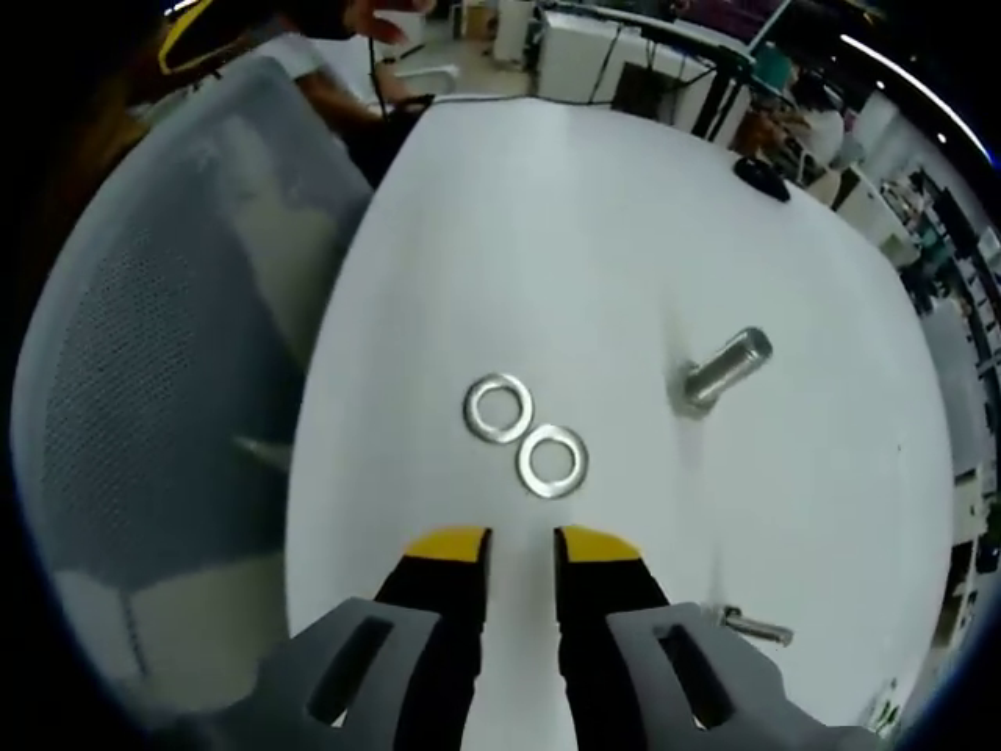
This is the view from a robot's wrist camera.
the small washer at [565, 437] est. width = 1.4 inches
